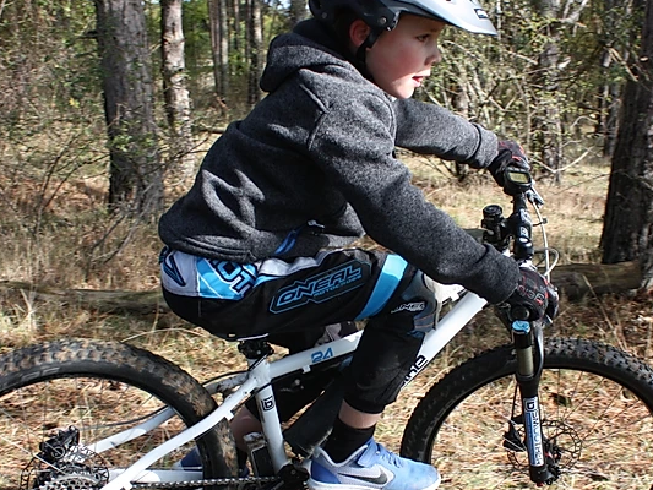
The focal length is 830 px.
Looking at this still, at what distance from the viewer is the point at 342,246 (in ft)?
9.15

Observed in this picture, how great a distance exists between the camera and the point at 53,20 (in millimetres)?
9340

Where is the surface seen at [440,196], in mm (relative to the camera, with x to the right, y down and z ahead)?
(1358, -569, 9865)

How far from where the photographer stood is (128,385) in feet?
8.59

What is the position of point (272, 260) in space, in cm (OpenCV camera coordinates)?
(-16, 5, 257)

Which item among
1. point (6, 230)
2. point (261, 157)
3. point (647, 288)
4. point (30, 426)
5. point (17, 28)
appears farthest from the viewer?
point (17, 28)

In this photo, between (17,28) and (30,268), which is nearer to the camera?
(30,268)

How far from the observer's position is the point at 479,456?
3553 millimetres

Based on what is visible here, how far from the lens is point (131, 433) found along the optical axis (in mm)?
2585

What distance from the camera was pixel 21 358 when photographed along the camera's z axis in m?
2.43

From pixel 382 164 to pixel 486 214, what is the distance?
0.48m

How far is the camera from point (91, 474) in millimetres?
2590

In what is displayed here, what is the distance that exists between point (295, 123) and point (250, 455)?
1171 millimetres

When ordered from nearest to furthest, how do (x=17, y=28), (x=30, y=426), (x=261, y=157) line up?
(x=261, y=157), (x=30, y=426), (x=17, y=28)

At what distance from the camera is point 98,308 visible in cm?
519

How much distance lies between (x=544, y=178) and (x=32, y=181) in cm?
579

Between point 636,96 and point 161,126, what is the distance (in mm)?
3595

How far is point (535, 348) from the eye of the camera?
2665 millimetres

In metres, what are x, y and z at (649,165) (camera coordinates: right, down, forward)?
(1.93, -0.47, 4.87)

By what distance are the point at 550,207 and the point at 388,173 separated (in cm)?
749

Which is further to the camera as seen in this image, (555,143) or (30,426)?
(555,143)

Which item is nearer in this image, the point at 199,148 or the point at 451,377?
the point at 451,377

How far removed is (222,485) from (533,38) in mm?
7371
